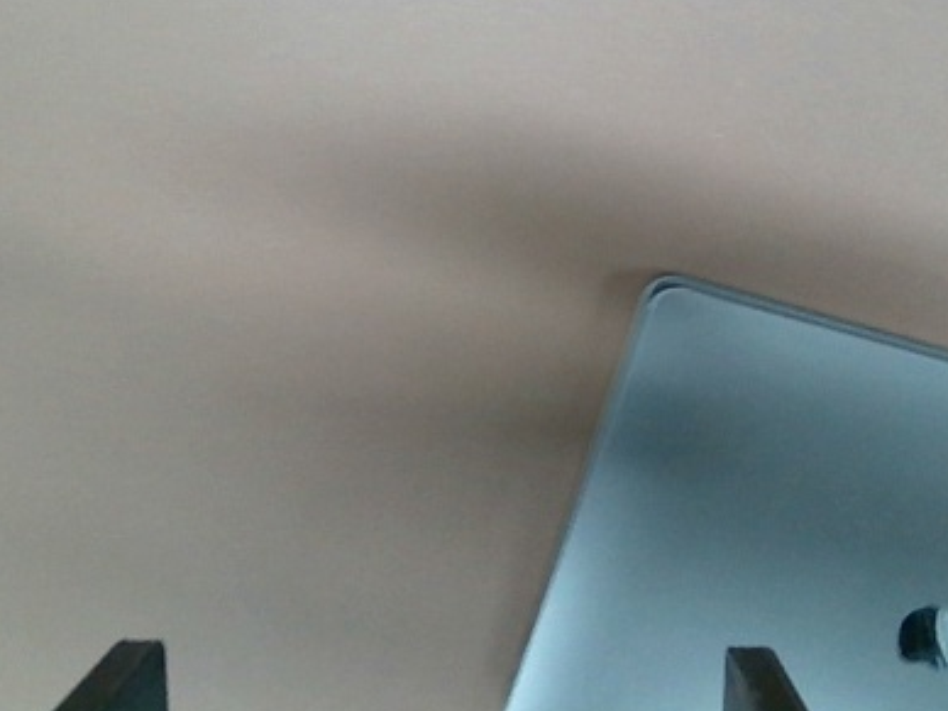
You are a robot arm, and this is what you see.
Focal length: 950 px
### L/R offset to the laptop near column 917, row 565 from the tips?
A: left: 171 mm B: right: 171 mm
B

### How much reach is still needed along the approach axis to get level with the laptop near column 917, row 565?
A: 373 mm B: 202 mm
B

